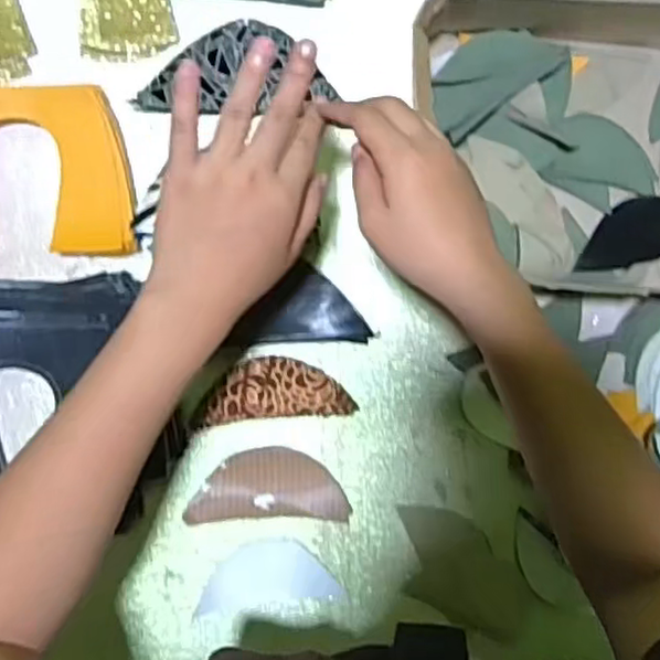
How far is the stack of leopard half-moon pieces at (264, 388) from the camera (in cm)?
55.8
